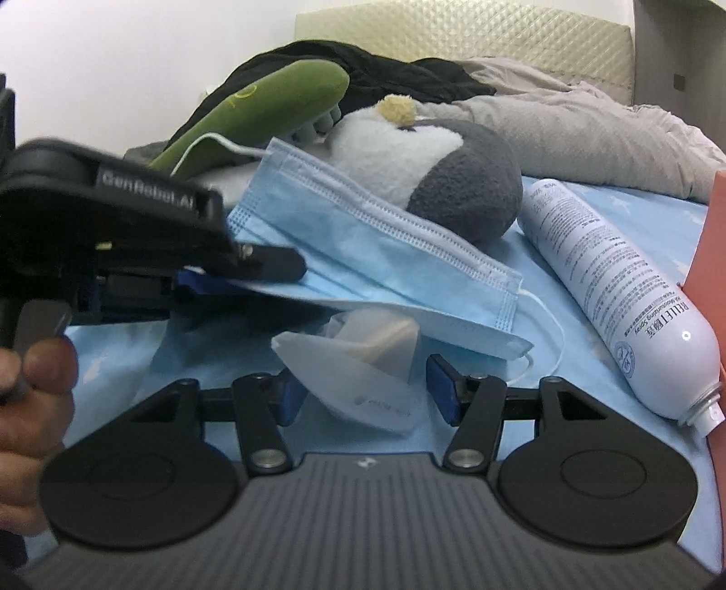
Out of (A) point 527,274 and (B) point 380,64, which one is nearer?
(A) point 527,274

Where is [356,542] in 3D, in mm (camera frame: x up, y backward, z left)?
(-37, -38, 2)

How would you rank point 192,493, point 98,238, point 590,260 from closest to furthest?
1. point 192,493
2. point 98,238
3. point 590,260

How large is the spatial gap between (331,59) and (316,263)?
1.327 ft

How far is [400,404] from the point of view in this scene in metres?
0.128

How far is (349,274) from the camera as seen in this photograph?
0.178m

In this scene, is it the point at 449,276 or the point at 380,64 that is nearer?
the point at 449,276

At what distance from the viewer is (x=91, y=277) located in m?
0.087

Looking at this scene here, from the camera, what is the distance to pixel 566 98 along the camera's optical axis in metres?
0.625

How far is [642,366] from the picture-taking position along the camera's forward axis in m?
0.128

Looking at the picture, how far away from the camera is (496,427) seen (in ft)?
0.217

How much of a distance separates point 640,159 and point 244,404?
507 millimetres

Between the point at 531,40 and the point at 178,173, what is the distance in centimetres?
171.7

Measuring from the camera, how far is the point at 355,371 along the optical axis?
0.115 m

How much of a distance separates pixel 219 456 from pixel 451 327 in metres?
0.113

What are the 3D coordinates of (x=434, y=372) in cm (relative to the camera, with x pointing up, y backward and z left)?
(-3.3, -11.6, -2.3)

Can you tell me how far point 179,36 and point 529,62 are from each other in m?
1.702

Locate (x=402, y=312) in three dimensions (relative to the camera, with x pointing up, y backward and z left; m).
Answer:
(-0.013, -0.138, -0.014)

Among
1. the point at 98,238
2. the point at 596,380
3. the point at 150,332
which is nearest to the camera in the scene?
the point at 98,238

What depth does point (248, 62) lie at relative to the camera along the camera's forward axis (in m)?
0.470

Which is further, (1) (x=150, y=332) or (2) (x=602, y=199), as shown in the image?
(2) (x=602, y=199)

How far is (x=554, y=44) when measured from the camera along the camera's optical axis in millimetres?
1138

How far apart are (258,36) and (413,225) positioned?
6.654ft
